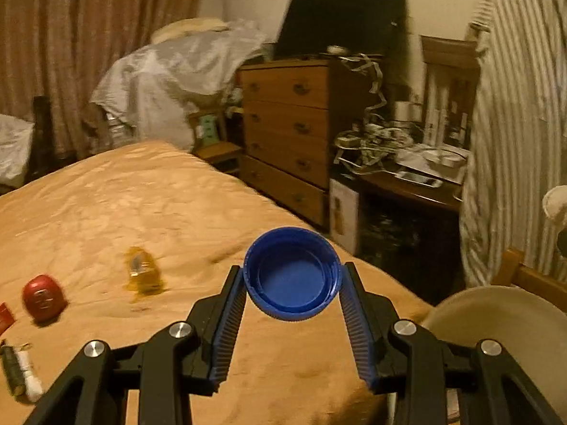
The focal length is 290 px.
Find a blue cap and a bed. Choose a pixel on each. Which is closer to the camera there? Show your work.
Blue cap: at (294, 272), depth: about 12.1 cm
Bed: at (147, 222), depth: about 57.9 cm
Compare the depths: 12.1 < 57.9
Closer: blue cap
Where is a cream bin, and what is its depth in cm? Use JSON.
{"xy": [526, 346], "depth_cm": 29.5}
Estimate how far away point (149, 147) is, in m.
1.145
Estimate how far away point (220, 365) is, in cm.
7.1
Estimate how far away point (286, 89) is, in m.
1.379
